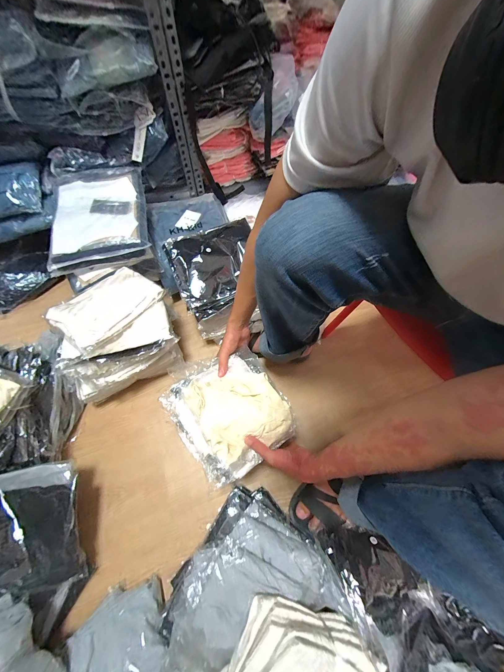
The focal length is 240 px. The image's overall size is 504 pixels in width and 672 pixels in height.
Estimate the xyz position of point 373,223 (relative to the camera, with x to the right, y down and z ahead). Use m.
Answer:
(0.142, -0.131, 0.281)

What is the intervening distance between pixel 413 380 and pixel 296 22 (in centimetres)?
121.4

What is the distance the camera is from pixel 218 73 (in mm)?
621

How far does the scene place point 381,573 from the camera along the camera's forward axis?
438 millimetres

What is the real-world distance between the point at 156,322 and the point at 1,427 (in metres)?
0.37

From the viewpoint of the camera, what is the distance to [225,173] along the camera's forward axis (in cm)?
89.3

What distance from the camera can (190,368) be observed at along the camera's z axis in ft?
1.86

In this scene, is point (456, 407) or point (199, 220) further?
point (199, 220)

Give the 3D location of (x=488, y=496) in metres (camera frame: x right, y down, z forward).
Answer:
(0.224, 0.153, 0.225)

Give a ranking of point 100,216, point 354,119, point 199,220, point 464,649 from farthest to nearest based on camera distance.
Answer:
point 199,220 → point 100,216 → point 464,649 → point 354,119

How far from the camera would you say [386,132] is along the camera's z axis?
8.34 inches

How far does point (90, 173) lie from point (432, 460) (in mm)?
1034

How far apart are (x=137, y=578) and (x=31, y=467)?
1.075 feet

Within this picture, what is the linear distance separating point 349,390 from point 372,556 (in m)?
0.36

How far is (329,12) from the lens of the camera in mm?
787

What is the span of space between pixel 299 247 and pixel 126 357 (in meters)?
0.49

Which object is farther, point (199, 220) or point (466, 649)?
point (199, 220)

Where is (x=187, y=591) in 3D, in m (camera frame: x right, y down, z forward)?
(-0.120, 0.475, 0.434)

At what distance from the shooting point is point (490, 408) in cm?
21.0

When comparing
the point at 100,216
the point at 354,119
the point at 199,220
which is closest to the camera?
the point at 354,119

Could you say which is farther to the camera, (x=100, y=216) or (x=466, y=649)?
(x=100, y=216)

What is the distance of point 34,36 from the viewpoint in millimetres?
472

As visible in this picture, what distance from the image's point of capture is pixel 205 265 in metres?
0.61
